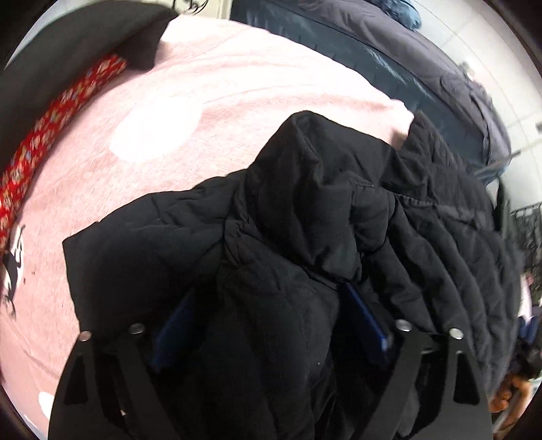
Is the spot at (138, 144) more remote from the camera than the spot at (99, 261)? yes
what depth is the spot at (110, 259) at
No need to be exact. roughly 3 inches
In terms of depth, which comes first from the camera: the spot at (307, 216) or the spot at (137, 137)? the spot at (307, 216)
